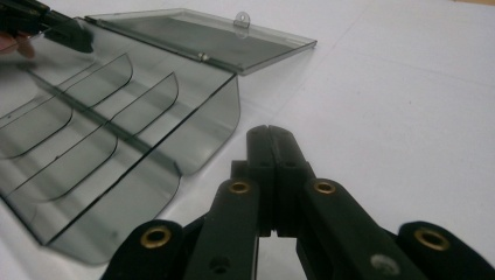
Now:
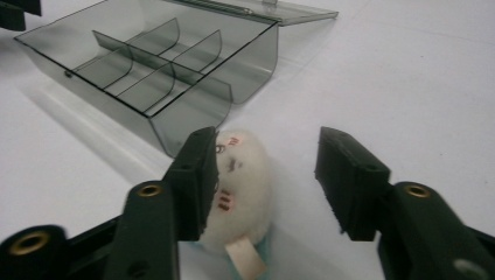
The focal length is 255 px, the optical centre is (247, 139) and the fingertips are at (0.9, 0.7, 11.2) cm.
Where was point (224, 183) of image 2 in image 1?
out of view
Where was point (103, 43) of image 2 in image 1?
[39, 85]
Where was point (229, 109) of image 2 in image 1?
[178, 184]
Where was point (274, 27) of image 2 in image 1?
[233, 81]
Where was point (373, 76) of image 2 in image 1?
[353, 130]
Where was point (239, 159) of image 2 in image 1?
out of view
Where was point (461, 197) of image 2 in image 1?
out of view
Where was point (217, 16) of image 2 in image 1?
[171, 57]
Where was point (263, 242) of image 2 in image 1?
out of view
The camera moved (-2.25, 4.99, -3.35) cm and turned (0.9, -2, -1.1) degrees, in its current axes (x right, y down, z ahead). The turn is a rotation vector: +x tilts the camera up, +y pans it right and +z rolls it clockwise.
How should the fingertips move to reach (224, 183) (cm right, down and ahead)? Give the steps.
In image 1: out of view, so can't triangulate
Depth by eye ≈ 11.8 cm
Right of the camera = (x − centre x) × depth / focal length = (224 − 247) × 11.8 / 255 = -1.1 cm
Down from the camera = (y − centre y) × depth / focal length = (183 − 139) × 11.8 / 255 = 2.0 cm
From the fingertips = (right, down, depth) − fingertips = (-1.1, 2.0, 11.8) − (0.9, 0.7, 11.2) = (-2.0, 1.3, 0.6) cm
If I closed now, would that point be between the fingertips? maybe
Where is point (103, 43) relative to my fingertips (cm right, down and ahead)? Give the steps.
In image 1: (39, 85)
Lens distortion: small
With the camera's turn undone = (39, 85) rotated by (-0.9, 2, 1.1) degrees = (55, 87)
Parallax in x = 55 − 103 = -48 px
Pixels from centre = 55 − 247 = -192 px
Depth = (focal length × move right − pixels from centre × move ahead) / parallax = (255 × (-2.25) − (-192) × (-3.35)) / (-48) = (-573.75 − 643.2) / (-48) = -1216.95 / (-48) = 25.4 cm
Right of the camera ≈ -14.5 cm
Down from the camera ≈ -9.7 cm
From the fingertips = (right, down, depth) − fingertips = (-14.5, -9.7, 25.4) − (0.9, 0.7, 11.2) = (-15.4, -10.4, 14.2) cm
If I closed now, would that point be between the fingertips? no
